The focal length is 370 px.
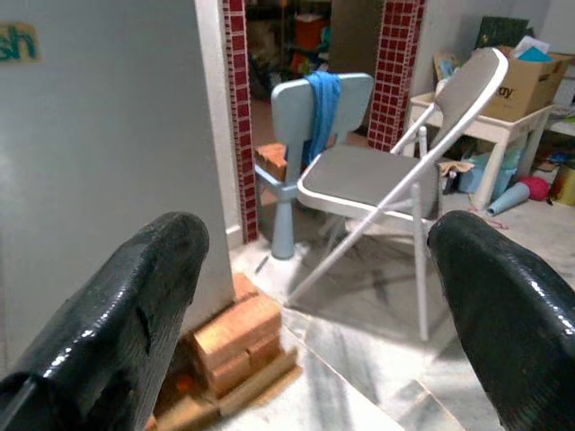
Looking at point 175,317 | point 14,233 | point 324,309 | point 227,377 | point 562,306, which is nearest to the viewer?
point 562,306

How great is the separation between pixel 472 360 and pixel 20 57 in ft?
1.71

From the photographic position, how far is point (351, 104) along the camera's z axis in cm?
113.5

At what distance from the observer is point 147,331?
6.8cm

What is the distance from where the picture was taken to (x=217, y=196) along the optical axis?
0.72 metres

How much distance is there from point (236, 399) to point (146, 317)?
0.87m

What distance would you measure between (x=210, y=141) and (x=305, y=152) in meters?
0.54

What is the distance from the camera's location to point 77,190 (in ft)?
1.67

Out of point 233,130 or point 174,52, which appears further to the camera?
point 233,130

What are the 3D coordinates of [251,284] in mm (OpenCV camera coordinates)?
(-94, 184, 940)

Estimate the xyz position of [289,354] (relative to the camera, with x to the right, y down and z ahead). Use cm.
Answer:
(0.6, 35.6, 91.2)

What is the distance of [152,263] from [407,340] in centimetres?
106.2

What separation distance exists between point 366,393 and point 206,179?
2.123 ft

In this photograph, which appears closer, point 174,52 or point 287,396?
point 174,52

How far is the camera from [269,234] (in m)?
1.41

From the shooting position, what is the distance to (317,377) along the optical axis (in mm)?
919

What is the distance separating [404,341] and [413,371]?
0.297 feet

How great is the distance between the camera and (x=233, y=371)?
83.0 centimetres

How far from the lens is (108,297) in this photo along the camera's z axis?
0.06 m

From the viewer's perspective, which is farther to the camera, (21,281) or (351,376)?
(351,376)

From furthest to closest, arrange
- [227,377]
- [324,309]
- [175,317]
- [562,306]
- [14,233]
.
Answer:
[324,309]
[227,377]
[14,233]
[175,317]
[562,306]

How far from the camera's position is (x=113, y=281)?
0.06 metres

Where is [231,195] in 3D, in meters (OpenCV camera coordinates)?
(-0.195, -0.063, 1.259)
